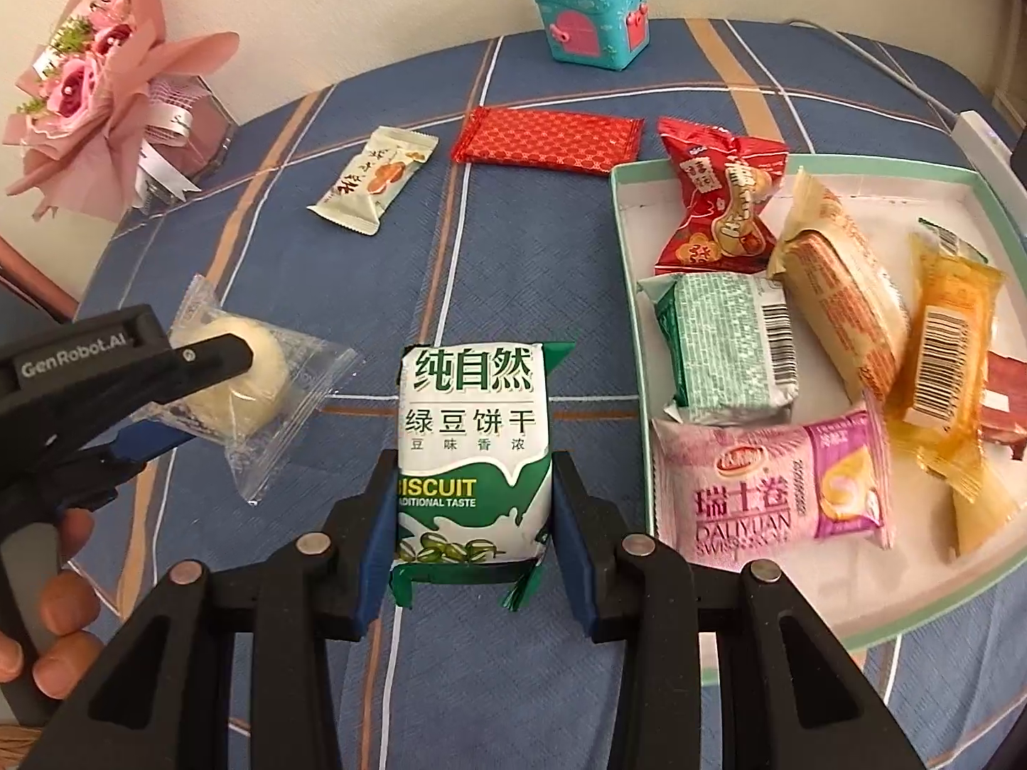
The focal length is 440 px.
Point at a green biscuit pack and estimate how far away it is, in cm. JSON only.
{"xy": [475, 463], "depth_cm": 10.5}
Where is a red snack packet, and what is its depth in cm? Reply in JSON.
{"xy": [586, 143], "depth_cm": 24.1}
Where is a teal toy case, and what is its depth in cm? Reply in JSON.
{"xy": [594, 1], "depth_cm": 23.4}
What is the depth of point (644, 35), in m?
0.279
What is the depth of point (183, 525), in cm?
22.9
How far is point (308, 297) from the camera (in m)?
0.275
